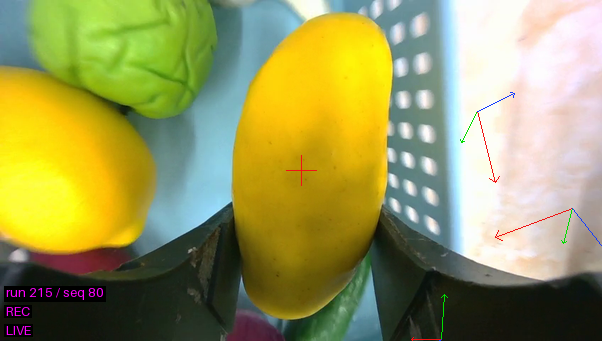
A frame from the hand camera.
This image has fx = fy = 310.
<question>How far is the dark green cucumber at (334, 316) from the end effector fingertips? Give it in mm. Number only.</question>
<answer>90</answer>
